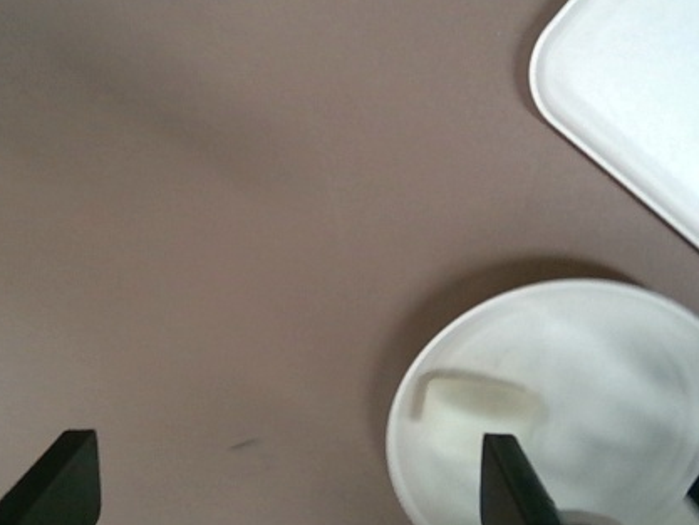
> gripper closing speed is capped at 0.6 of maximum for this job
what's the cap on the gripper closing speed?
0.6 of maximum
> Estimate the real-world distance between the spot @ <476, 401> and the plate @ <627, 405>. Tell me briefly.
Somewhere around 87 mm.
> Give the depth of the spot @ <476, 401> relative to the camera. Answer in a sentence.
The depth is 392 mm.
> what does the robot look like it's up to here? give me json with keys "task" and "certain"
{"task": "possibly picking up or placing a pale item in a round white dish", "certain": false}
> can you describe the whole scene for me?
the camera looks down on a plain brownish surface with a small dark mark on it. there's a round white dish at the lower right with something pale inside, and the rounded corner of another flat white item at the upper right. dark gripper fingers poke in along the bottom edge.
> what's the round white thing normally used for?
a dish like that is normally used for holding or serving food.
